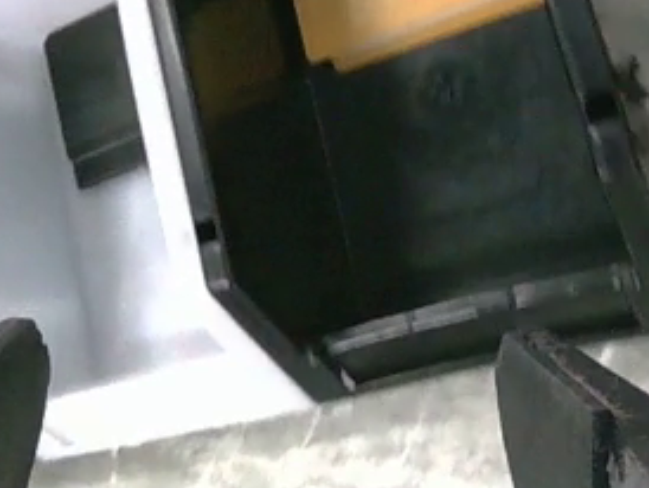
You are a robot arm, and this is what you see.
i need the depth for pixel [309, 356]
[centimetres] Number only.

28.6

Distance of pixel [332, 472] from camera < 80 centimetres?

yes

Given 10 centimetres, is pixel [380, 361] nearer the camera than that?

no

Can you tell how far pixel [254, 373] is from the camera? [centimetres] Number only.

29.1

